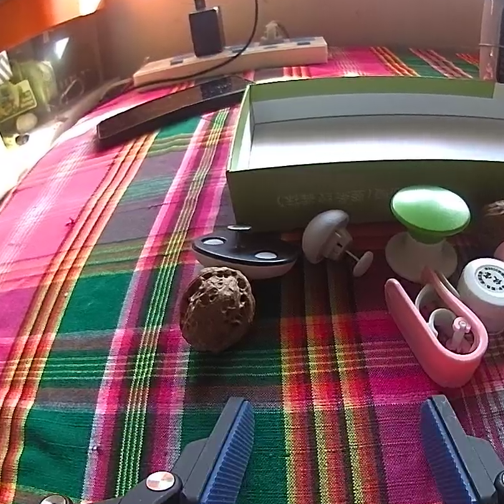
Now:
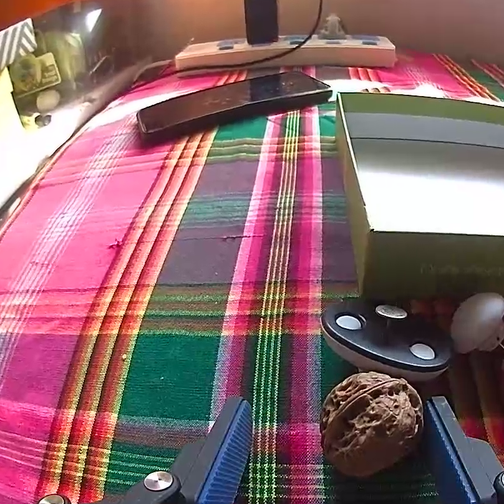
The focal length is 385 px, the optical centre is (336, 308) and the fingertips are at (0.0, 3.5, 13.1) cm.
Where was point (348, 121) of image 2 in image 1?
[253, 106]
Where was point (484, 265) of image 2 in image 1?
[338, 191]
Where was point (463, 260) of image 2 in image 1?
[315, 188]
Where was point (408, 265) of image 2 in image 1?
[266, 198]
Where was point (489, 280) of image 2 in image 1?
[346, 205]
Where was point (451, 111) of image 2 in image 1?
[357, 87]
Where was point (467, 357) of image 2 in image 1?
[323, 268]
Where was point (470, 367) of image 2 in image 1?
[326, 276]
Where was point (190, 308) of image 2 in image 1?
[116, 256]
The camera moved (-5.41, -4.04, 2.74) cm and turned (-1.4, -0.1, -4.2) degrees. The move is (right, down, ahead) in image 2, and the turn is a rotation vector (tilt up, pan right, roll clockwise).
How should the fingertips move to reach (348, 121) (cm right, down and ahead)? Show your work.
In image 1: (253, 106)
Lens distortion: too large to triangulate
Depth by eye ≈ 23.3 cm
Right of the camera ≈ 0.8 cm
Down from the camera ≈ -12.3 cm
From the fingertips = (right, down, depth) - fingertips = (0.8, -12.3, 23.3) - (0.0, 3.5, 13.1) = (0.8, -15.8, 10.2) cm
Between the fingers? no
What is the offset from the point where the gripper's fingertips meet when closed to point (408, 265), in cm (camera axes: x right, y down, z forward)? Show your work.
In image 1: (266, 198)
Lens distortion: small
With the camera's turn undone = (266, 198) rotated by (1.4, 0.1, 4.2) degrees = (275, 183)
Shift in x = 275 - 408 = -133 px
Pixels from centre = 275 - 336 = -61 px
Depth = (focal length × move right - pixels from centre × move ahead) / shift = (385 × (-5.41) - (-61) × 2.74) / (-133) = (-2082.85 - (-167.14)) / (-133) = -1915.71 / (-133) = 14.4 cm
Right of the camera = (x - centre x) × depth / focal length = (408 - 336) × 14.4 / 385 = 2.7 cm
Down from the camera = (y - centre y) × depth / focal length = (265 - 308) × 14.4 / 385 = -1.6 cm
From the fingertips = (right, down, depth) - fingertips = (2.7, -1.6, 14.4) - (0.0, 3.5, 13.1) = (2.7, -5.1, 1.3) cm
Between the fingers? no
